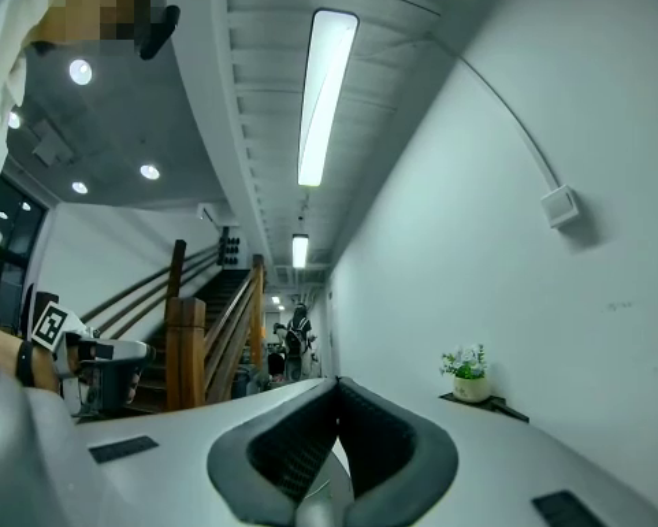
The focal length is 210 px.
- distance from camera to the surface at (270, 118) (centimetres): 135.8
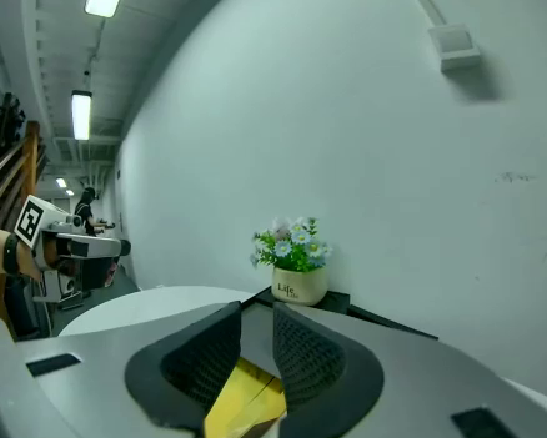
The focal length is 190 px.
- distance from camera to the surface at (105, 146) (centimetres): 225.6
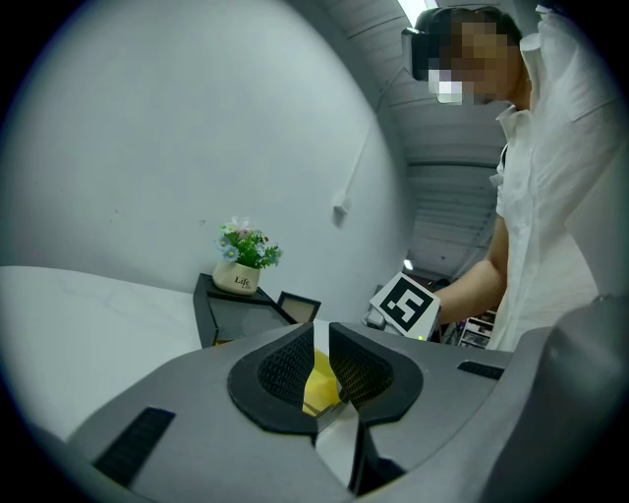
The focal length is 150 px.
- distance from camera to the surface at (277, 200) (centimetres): 52.2
